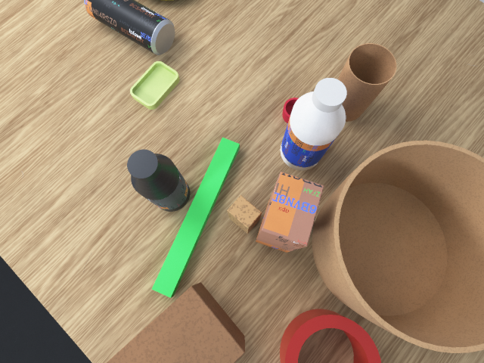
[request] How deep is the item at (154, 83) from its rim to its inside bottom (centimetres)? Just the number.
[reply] 0.8
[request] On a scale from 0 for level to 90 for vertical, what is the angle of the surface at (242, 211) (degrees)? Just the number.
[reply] 0
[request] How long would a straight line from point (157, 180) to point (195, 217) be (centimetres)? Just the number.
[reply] 10.0
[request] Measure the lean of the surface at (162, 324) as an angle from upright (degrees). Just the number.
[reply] 90
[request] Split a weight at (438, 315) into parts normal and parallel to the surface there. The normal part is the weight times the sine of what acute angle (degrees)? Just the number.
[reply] 4
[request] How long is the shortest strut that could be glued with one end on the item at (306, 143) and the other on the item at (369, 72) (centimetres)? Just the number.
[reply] 4.3
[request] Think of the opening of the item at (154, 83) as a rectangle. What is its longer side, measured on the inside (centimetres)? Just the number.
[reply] 6.3
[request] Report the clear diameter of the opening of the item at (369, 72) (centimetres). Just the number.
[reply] 5.5
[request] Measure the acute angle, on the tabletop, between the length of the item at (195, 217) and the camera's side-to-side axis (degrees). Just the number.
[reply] 67
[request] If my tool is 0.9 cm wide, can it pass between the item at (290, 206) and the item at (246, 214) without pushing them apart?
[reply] No
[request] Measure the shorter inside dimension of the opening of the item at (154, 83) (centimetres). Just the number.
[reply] 3.9
